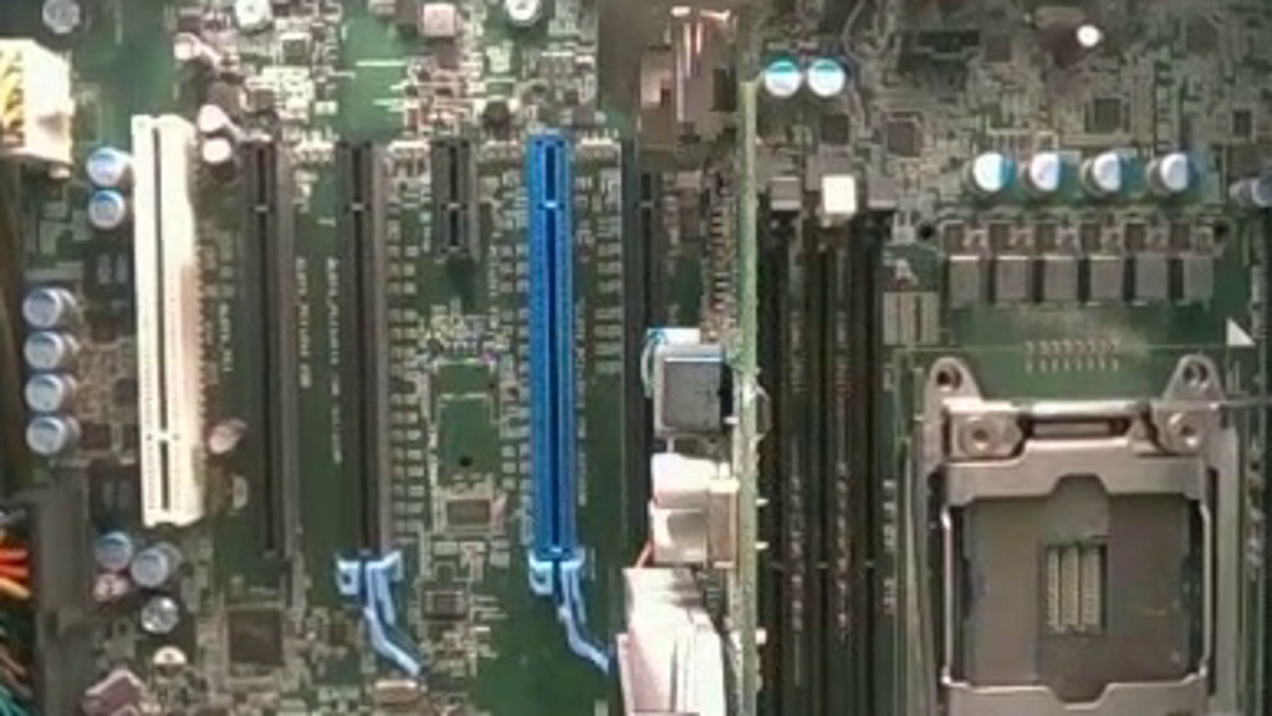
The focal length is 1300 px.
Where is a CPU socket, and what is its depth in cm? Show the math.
Pixel: (1069, 586)
Edges: (902, 586), (1237, 582)
Size in pixels = √((1237 − 902)² + (586 − 582)²) = 335 px
Actual size ≈ 7.7 cm
Depth = focal length × actual size / size in pixels = 1300 × 7.7 / 335 = 29.9 cm
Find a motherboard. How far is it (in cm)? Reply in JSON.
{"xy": [1092, 198], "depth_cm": 28.6}
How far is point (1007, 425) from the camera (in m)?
0.285
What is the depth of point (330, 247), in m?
0.283
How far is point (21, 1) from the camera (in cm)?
27.9
